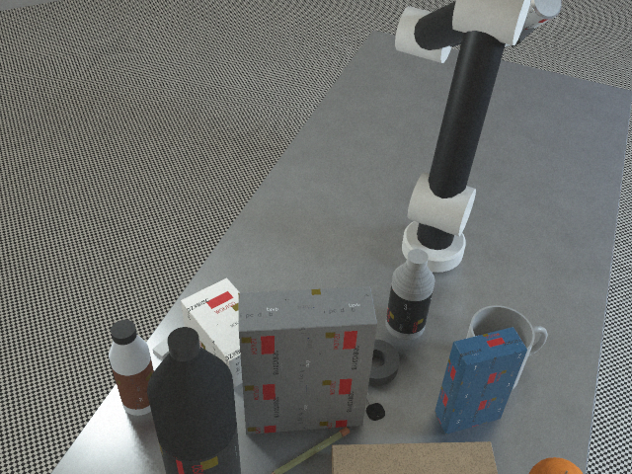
Of the box seen at 479,379 and the point at 300,218, the lower depth value goes to the box seen at 479,379.
Of the bottle seen at 410,296 and the point at 604,141, the lower depth value goes to the bottle seen at 410,296.
Of the point at 492,115 and the point at 410,339, the lower depth value goes to the point at 410,339.
The depth of the point at 489,310 is 1.021 m.
As the crow flies, the bottle seen at 410,296 to the box seen at 479,379 is 0.174 m.
The point at 461,108 sits 1.037 m from the camera.
